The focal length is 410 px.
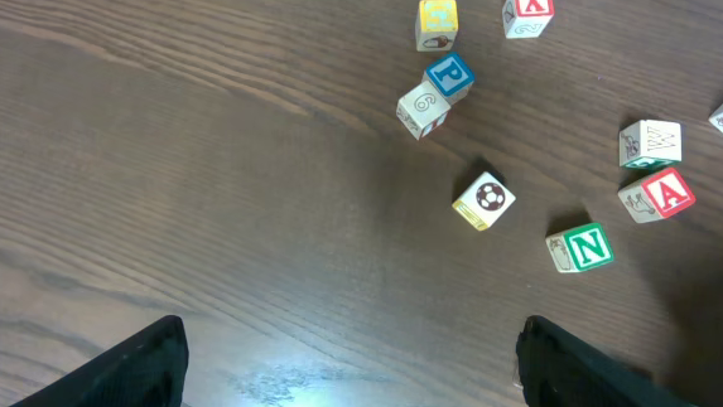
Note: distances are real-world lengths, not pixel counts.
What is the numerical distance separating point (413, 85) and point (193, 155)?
199 mm

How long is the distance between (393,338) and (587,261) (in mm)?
152

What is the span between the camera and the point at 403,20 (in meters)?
0.369

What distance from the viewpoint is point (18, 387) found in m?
0.312

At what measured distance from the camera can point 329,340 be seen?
12.48 inches

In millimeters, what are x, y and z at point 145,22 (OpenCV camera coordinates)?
(-203, -171, 372)

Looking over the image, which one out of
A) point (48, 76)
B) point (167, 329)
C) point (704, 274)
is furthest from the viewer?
point (48, 76)

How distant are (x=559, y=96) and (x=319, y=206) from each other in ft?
0.741

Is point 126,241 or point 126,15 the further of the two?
point 126,15

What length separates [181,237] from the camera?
13.10 inches

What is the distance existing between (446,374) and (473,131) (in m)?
0.196

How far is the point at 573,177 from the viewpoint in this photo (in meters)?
0.341

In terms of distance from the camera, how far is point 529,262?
32.8 cm

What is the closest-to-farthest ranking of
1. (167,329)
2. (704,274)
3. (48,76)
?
(167,329) → (704,274) → (48,76)

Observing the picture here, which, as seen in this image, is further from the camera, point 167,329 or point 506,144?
point 506,144

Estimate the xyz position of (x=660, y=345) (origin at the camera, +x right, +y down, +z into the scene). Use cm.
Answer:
(22.5, 10.7, 31.5)

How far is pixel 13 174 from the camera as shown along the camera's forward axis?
34.4 cm

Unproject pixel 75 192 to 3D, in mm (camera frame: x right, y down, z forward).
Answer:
(-246, -10, 341)

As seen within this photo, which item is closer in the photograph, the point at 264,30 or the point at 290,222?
the point at 290,222

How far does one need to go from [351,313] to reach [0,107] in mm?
366

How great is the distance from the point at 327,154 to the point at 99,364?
0.935 ft

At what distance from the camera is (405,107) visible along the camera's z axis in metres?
0.322

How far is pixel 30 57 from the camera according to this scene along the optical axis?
1.199ft
